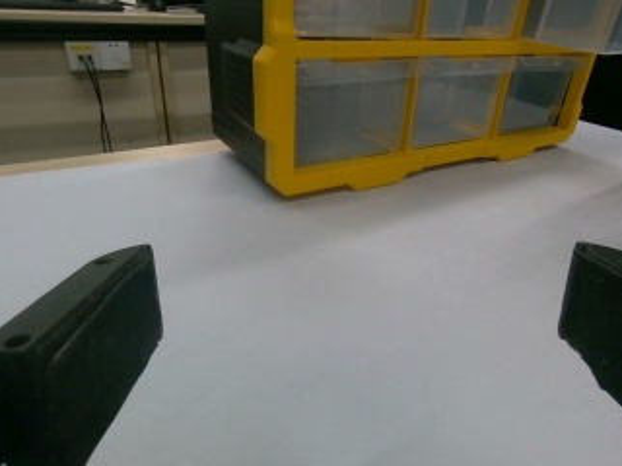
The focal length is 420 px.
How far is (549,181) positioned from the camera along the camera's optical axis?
407 mm

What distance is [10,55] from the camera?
1.312m

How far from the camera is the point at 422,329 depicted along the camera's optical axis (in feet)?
0.711

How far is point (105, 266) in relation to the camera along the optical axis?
84mm

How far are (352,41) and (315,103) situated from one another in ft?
0.170

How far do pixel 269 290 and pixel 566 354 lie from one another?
0.156 m

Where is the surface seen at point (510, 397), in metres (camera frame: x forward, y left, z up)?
(0.180, -0.086, -0.071)

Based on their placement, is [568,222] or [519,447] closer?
[519,447]

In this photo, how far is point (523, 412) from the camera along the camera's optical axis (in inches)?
6.82

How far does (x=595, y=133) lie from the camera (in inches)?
22.48

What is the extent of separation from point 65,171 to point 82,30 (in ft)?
4.128

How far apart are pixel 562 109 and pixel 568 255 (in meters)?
0.284

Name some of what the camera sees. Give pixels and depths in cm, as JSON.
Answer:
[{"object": "socket plate", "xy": [98, 55], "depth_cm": 140.4}]

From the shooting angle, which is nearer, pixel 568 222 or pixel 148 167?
pixel 568 222

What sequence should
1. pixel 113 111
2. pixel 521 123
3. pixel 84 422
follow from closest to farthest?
pixel 84 422, pixel 521 123, pixel 113 111

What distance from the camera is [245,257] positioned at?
269 millimetres

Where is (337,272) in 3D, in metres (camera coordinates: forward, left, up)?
(0.258, -0.016, -0.024)

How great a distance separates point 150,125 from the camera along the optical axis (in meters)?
1.613
